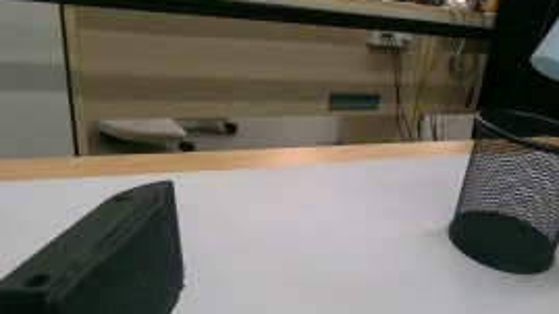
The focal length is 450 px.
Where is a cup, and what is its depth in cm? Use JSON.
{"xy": [533, 154], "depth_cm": 29.1}
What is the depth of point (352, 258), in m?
0.315
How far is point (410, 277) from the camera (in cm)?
30.3
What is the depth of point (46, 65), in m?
1.175
